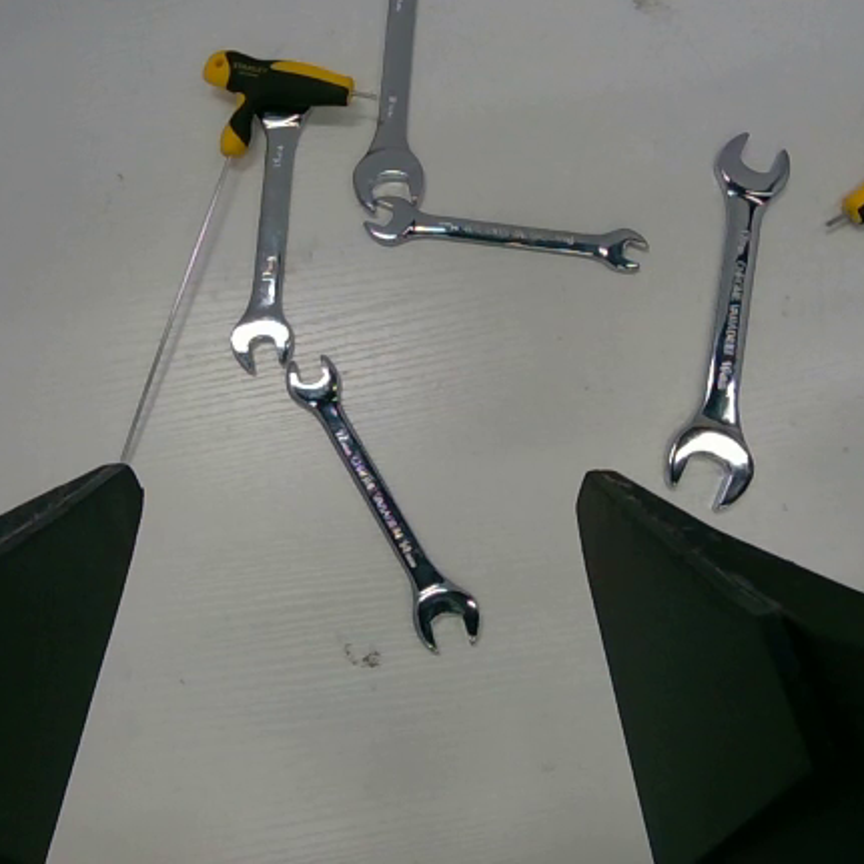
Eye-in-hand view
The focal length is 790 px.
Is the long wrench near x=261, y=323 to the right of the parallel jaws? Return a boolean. False
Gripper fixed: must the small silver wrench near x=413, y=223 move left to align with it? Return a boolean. True
